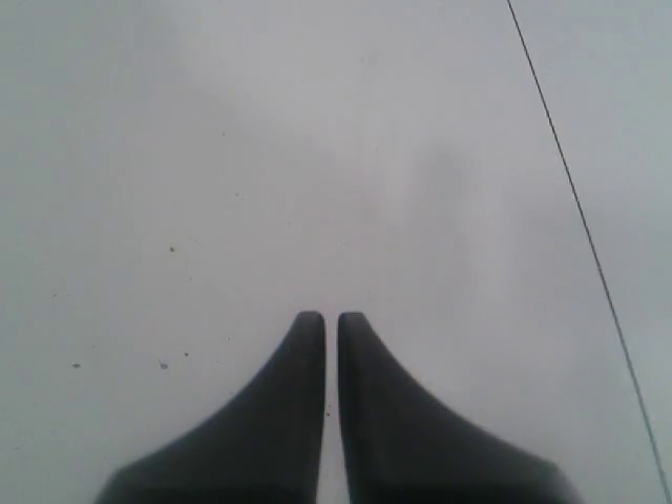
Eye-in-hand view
**Which is at a greater distance from the camera, the spot at pixel 97,34 or the spot at pixel 628,138? Reply in plain English.**
In terms of distance to the camera, between the spot at pixel 97,34 and the spot at pixel 628,138 the larger belongs to the spot at pixel 628,138.

**Could you estimate how far the spot at pixel 586,421 is from the camera? Roughly is fine. Reply in plain English.**
Along the camera's viewing axis, the spot at pixel 586,421 is 691 mm out.

**What's the camera depth reading for the spot at pixel 444,339? Roughly is fine. Reply in plain English.**
In this image, the depth of the spot at pixel 444,339 is roughly 664 mm.

**How much is the distance from the spot at pixel 444,339 to the spot at pixel 121,156? Roughly is fine. Reply in plain English.**
The estimated distance from the spot at pixel 121,156 to the spot at pixel 444,339 is 457 mm.

